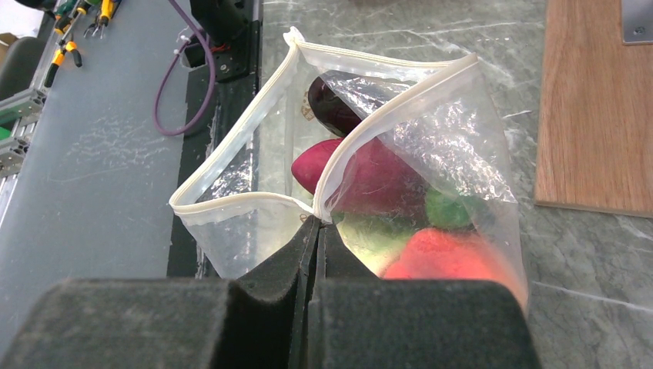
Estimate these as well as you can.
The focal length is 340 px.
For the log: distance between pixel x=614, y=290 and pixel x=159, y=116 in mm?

607

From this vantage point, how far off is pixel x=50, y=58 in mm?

735

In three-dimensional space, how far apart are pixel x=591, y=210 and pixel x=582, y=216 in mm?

9

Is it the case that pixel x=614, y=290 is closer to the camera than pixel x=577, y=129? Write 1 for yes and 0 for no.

1

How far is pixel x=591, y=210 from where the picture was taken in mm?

284

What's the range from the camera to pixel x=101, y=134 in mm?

574

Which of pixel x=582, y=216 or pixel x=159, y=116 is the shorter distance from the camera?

pixel x=582, y=216

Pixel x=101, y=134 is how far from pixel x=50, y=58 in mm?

340

